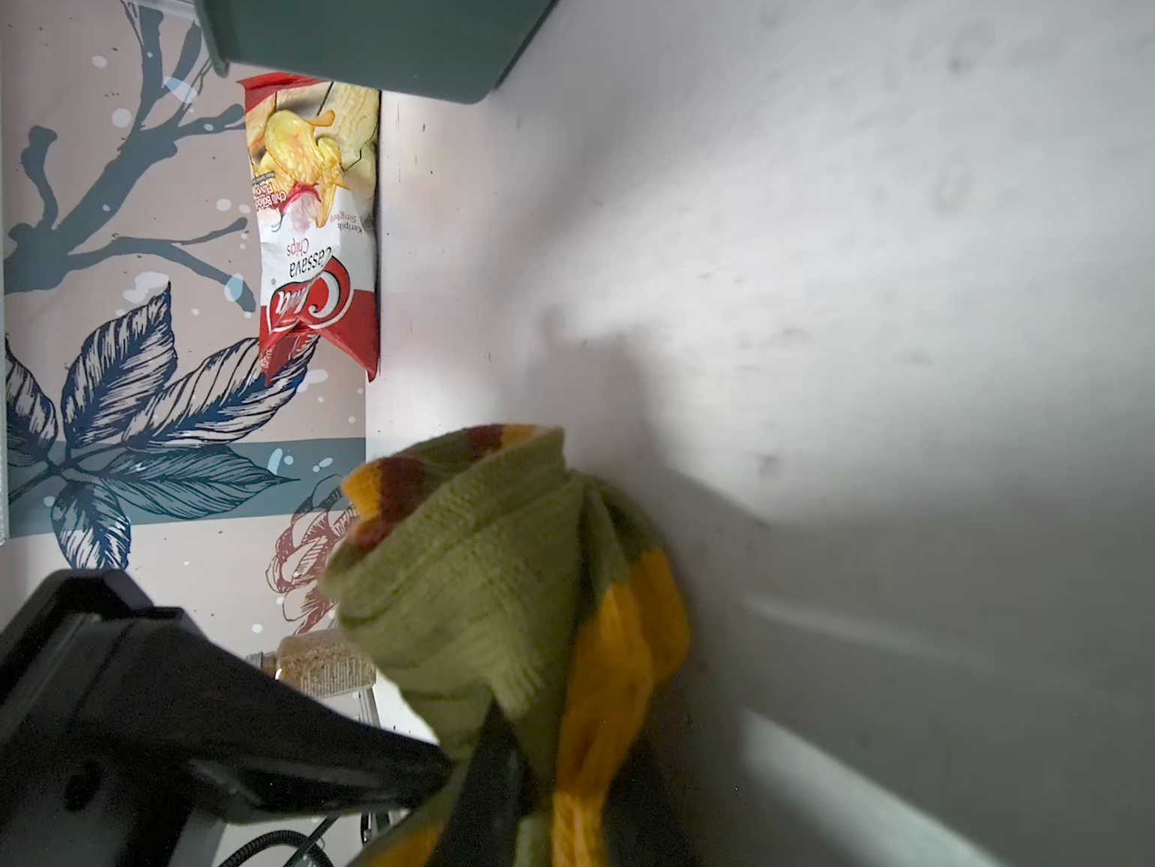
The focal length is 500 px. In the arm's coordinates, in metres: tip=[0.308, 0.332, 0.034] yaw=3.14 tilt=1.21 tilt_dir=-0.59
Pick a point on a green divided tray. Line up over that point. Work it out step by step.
Green divided tray: at (426, 32)
Going straight down, the gripper lands at: (554, 698)
Offset right in the image ≈ -0.041 m
Offset up in the image ≈ 0.149 m
Image right, in the arm's axes = (cos(yaw), sin(yaw)) = (cos(3.14), sin(3.14)) = (-1.000, 0.002)
Image up, in the arm's axes = (-sin(yaw), cos(yaw)) = (-0.002, -1.000)
Move = offset right * image right + offset up * image up = -0.041 * (-1.000, 0.002) + 0.149 * (-0.002, -1.000) = (0.041, -0.149) m
New position = tip + move = (0.308, 0.332) + (0.041, -0.149) = (0.349, 0.183) m
Distance to move = sqrt(0.041^2 + (-0.149)^2) = 0.155 m
Lined up to begin with (within 0.02 m)? 0.155 >= 0.02, so no
